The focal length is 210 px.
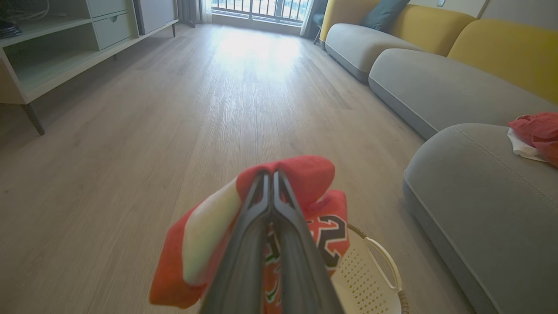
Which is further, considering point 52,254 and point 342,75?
point 342,75

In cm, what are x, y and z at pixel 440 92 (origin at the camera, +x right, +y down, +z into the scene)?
(83.4, -29.1, 105.9)

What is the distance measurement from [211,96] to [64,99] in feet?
2.379

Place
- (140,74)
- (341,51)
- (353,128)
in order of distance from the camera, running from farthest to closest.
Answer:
(341,51)
(140,74)
(353,128)

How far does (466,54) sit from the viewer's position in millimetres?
1484

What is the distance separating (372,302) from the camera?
0.447 m

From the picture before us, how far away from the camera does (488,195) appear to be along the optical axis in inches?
18.10

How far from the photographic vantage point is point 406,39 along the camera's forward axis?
2032 mm

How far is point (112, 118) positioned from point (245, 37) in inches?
86.71

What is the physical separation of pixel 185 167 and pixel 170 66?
1127mm

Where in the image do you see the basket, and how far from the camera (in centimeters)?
(370,271), 45.9 centimeters

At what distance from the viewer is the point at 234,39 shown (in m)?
2.494

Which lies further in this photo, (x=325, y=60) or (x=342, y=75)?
(x=325, y=60)

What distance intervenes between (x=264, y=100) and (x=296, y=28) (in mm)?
2653

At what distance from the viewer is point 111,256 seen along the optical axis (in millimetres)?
517

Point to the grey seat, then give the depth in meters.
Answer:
(471, 183), 0.497 meters

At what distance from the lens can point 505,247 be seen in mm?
413

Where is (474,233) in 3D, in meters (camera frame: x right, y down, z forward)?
(0.465, 0.198, 0.478)

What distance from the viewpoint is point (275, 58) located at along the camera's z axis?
2.116 m
